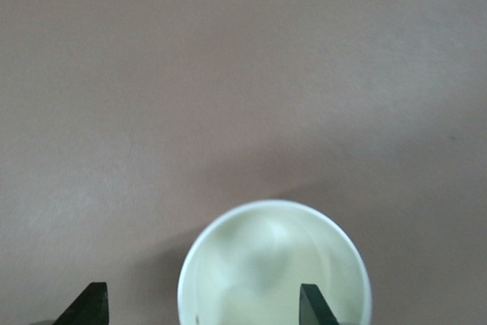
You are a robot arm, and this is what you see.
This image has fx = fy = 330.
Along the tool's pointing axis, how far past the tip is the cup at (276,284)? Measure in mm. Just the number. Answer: 45
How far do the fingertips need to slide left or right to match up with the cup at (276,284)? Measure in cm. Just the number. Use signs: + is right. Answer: 4.3
